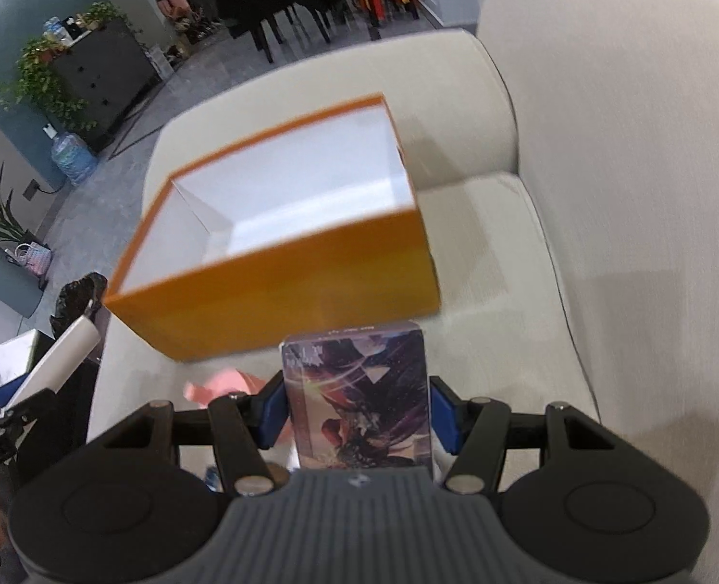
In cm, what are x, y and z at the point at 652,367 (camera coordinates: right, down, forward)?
(20.0, 5.1, 18.2)

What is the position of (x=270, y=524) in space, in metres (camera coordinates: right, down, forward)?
(-0.014, 0.036, 0.046)

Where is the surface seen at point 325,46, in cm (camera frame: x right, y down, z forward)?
(-19.1, -137.7, 168.7)

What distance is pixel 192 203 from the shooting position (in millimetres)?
427

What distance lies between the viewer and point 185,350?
1.099ft

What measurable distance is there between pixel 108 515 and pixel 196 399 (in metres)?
0.23

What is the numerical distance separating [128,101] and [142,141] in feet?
3.05

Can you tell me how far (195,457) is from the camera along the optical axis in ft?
1.01

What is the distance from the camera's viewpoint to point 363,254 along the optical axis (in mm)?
238

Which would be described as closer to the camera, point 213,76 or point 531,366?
point 531,366

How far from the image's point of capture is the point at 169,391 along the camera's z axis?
1.165ft

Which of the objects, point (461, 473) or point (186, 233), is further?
point (186, 233)

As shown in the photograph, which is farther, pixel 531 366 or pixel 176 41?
pixel 176 41

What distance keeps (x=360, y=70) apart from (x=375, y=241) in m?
0.36

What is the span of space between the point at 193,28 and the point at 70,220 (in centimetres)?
301.4

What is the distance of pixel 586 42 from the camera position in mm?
207

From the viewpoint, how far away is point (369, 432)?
0.12 meters

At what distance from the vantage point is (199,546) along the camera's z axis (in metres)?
0.04

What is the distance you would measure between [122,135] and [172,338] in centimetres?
268.1

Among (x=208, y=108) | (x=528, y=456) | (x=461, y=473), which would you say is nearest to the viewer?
(x=461, y=473)

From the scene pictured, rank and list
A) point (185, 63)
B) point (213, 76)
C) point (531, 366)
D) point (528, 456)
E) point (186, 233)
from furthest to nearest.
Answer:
point (185, 63) → point (213, 76) → point (186, 233) → point (531, 366) → point (528, 456)

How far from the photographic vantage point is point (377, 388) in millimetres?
123

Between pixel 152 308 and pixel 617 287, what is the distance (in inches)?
14.92
